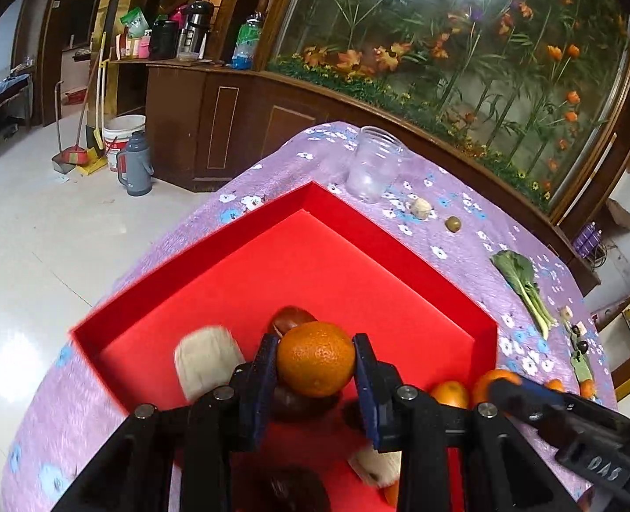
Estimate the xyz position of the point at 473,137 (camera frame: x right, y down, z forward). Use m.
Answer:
(0.795, -0.609, 1.093)

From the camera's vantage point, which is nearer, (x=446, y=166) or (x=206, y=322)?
(x=206, y=322)

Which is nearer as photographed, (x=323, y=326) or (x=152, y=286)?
(x=323, y=326)

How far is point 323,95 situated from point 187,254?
121.6 cm

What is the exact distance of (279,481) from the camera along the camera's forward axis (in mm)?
92

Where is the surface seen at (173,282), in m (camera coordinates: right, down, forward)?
(-0.088, 0.015, 0.151)

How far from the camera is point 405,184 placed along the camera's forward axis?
45.0 centimetres

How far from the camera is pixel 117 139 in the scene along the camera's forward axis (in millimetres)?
1165

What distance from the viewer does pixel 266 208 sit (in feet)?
0.685

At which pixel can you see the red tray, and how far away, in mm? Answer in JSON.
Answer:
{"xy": [211, 255], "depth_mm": 177}

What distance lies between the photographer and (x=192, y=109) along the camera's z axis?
1119 mm

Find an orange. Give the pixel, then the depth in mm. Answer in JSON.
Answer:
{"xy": [315, 359], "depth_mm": 98}

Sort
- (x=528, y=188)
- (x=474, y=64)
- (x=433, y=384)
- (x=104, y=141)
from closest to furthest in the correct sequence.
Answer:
(x=433, y=384) < (x=474, y=64) < (x=528, y=188) < (x=104, y=141)

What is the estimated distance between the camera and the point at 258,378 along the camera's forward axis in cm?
8.5

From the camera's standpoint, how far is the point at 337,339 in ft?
0.342

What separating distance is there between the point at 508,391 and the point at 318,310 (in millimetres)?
143

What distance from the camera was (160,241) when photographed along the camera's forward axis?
0.202m

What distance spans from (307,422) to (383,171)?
0.294 m

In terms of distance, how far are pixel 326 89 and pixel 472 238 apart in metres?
1.040
